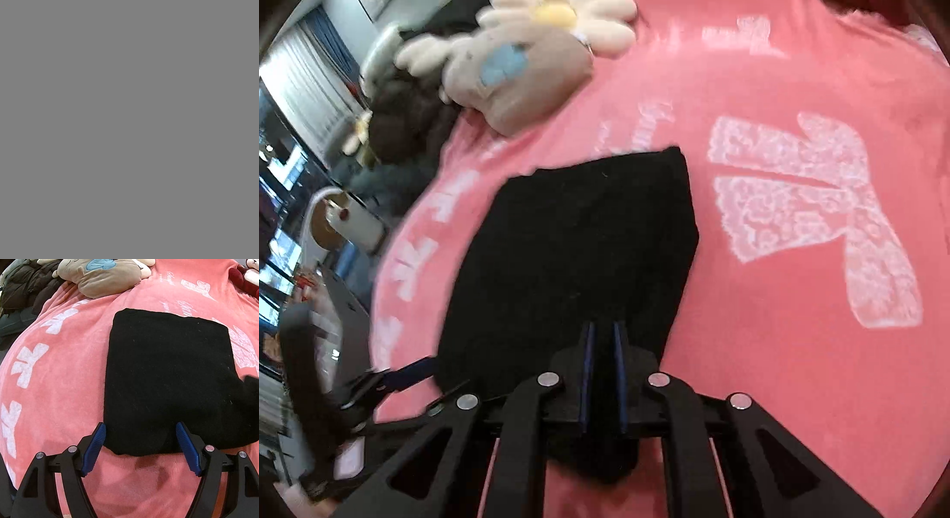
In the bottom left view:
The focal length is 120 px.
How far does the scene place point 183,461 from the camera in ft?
0.407

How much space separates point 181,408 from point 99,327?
240mm

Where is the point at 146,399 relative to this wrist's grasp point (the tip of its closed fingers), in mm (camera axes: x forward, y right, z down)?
(-1, 4, -27)

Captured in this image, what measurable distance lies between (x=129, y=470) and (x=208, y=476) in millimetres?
104

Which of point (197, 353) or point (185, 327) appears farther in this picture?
point (185, 327)

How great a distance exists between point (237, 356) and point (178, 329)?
17.3 centimetres

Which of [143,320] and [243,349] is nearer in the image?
[143,320]

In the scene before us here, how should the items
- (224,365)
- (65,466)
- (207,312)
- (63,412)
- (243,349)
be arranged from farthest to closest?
1. (207,312)
2. (243,349)
3. (63,412)
4. (224,365)
5. (65,466)

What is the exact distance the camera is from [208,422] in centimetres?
11.3

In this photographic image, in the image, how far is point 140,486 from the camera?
11.3 cm

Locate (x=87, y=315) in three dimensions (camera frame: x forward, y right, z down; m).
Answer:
(0.291, -0.125, -0.208)

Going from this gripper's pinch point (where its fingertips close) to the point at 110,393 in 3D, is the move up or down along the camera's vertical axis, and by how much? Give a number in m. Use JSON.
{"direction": "up", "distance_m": 0.033}

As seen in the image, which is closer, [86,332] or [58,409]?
[58,409]

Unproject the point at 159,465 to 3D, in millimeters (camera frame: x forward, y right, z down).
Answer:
(124, 33, 92)

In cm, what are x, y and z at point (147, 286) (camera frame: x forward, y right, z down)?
(37.8, 5.9, -42.4)

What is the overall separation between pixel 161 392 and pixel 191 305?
1.143 feet

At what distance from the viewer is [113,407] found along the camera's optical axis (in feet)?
0.442

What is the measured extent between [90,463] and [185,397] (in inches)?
4.32

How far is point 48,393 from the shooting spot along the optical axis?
181 millimetres

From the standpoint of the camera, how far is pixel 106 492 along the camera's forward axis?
0.111m

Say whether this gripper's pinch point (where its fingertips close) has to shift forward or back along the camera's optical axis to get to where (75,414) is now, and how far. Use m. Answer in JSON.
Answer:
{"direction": "forward", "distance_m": 0.033}

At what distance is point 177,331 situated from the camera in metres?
0.168

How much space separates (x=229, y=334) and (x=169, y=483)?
1.232ft

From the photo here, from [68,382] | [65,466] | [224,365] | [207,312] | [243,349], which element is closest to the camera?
[65,466]

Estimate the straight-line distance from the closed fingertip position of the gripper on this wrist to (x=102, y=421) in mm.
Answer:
53

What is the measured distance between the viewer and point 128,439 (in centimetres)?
11.9

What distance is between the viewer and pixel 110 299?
343 millimetres
